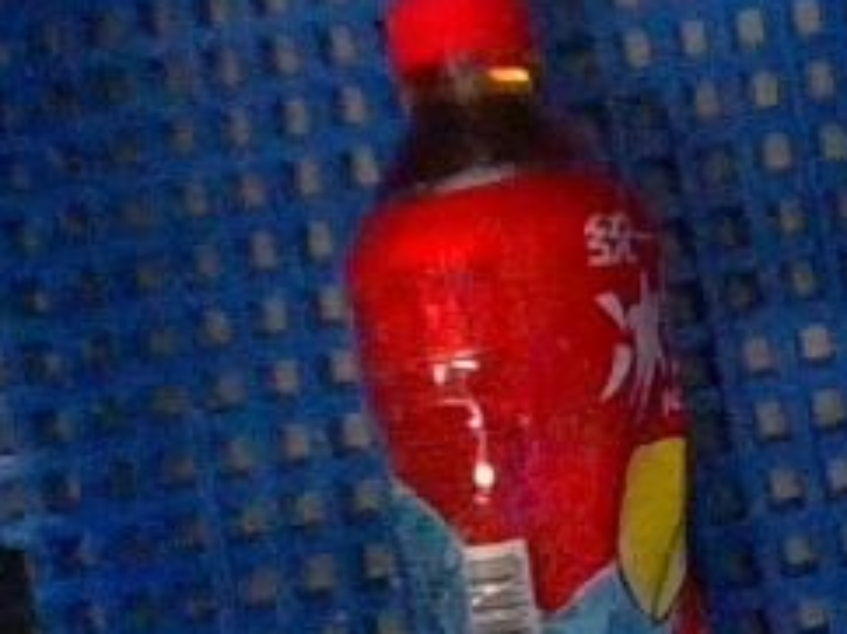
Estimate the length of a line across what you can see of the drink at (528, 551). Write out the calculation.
Physical span ≈ 5.5 cm
Endpoints: (408, 572), (684, 525)
Apparent span = sqrt((684 - 408)^2 + (572 - 525)^2) = 280 px
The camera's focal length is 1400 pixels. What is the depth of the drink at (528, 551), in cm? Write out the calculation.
Distance = focal length * physical span / apparent span = 1400 * 5.5 / 280 = 27.5 cm
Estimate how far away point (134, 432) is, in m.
0.33
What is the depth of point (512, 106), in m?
0.28
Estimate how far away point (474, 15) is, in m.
0.29
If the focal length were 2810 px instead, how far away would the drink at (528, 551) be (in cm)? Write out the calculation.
Distance = focal length * physical span / apparent span = 2810 * 5.5 / 280 = 55.2 cm
